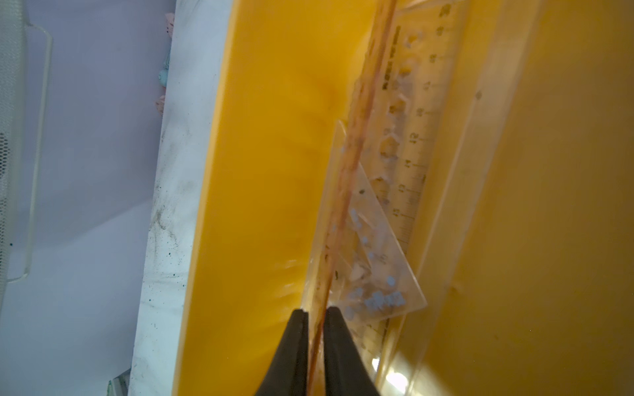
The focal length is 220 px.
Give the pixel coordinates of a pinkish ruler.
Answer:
(360, 137)

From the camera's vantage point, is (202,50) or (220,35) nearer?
(220,35)

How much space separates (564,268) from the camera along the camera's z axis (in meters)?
0.067

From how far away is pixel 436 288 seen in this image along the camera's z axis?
3.39 inches

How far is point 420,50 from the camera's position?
0.309ft

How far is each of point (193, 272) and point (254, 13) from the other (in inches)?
3.74

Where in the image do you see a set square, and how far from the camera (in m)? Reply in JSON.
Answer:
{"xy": [374, 256], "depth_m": 0.099}

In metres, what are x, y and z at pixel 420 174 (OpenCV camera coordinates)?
(0.044, -0.007, 0.091)

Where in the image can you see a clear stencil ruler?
[411,119]

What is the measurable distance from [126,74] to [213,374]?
45.6 centimetres

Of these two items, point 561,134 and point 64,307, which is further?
point 64,307

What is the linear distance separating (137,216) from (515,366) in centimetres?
53.0

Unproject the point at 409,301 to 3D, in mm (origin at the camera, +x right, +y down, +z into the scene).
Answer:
(39, 41, 90)

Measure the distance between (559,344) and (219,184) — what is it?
12.1 centimetres

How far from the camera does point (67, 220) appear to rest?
35.4cm

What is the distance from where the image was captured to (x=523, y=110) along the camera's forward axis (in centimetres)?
7.4

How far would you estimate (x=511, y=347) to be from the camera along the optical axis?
0.241ft

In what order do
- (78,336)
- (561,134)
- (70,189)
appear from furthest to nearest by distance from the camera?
(78,336) > (70,189) > (561,134)

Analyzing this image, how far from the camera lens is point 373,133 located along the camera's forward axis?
10.5cm

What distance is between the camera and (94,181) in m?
0.367
